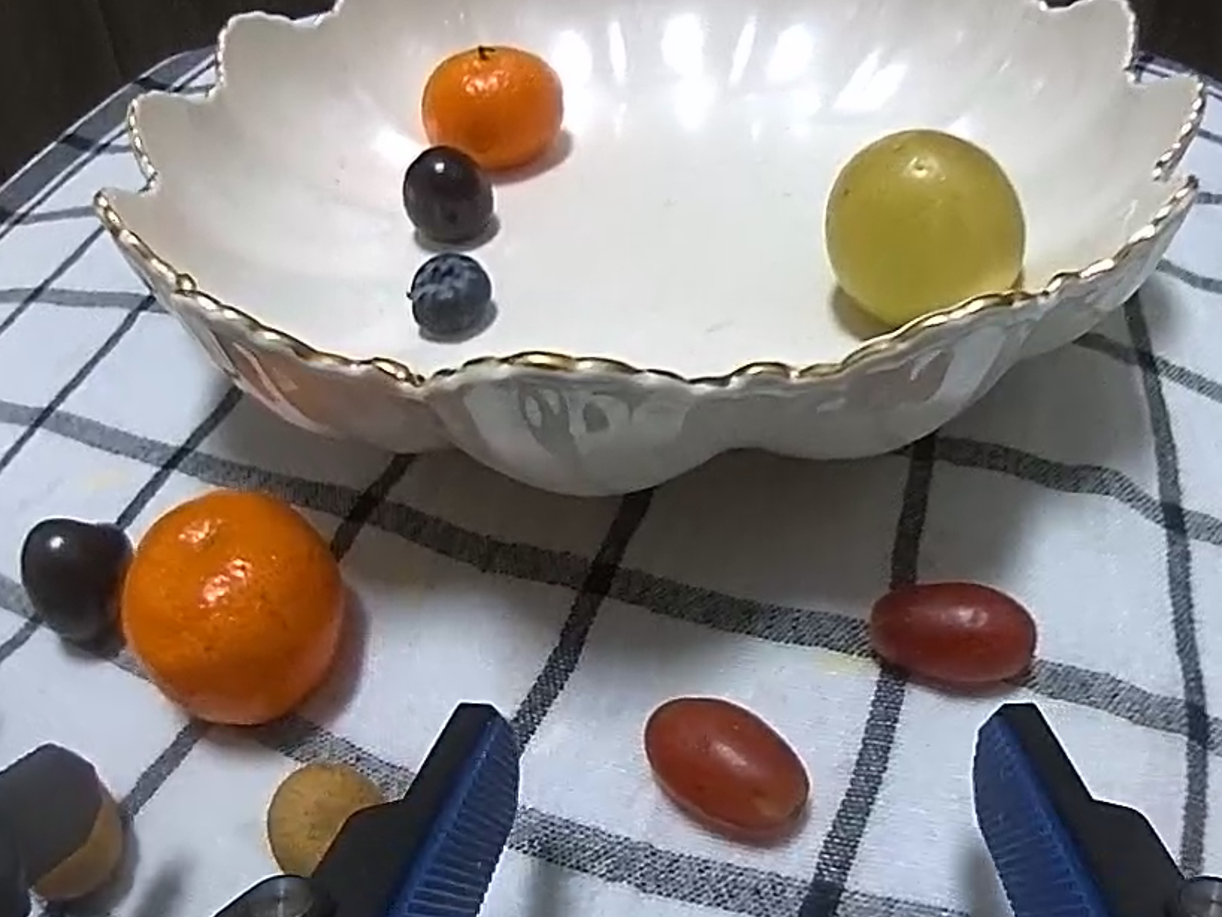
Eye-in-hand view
If a flashlight at the blueberry were aimed straight at the oval red grape at column 726, row 765, which way across the photo would its beam point, left or right?
A) right
B) left
A
If the blueberry tows the oval red grape at column 726, row 765 behind it, which way is the pair heading in the image, left or right?
A) right
B) left
B
Moving your eyes upward from the bottom of the picture, which do you hit first: the oval red grape at column 726, row 765 or the blueberry?
A) the blueberry
B) the oval red grape
B
Leaving out the nearer of the blueberry and the oval red grape at column 726, row 765 to the camera, is the oval red grape at column 726, row 765 the one left?
A) yes
B) no
B
Suppose a depth-based mist overlay is applied to the picture. Which of the oval red grape at column 726, row 765 or the blueberry would be hidden less by the mist?
A) the blueberry
B) the oval red grape
B
